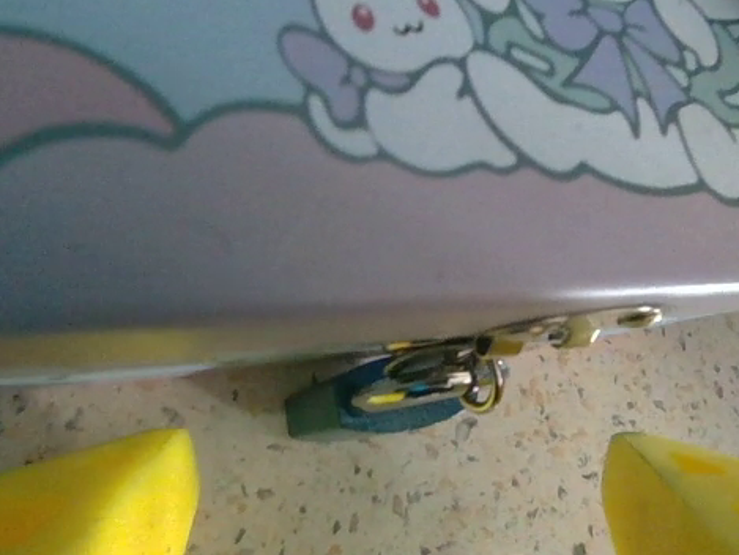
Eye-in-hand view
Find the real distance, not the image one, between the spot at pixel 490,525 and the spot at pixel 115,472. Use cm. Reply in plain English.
Just about 8 cm.
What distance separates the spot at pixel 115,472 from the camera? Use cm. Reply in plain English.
Roughly 8 cm.
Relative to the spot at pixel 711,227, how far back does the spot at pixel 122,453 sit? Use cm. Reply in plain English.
It's 3 cm deeper.
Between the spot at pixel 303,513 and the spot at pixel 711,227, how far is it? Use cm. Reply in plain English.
About 8 cm apart.
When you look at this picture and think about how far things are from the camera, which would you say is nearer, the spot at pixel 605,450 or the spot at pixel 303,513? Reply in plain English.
the spot at pixel 303,513
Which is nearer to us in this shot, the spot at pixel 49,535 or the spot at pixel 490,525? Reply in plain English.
The closer one is the spot at pixel 49,535.
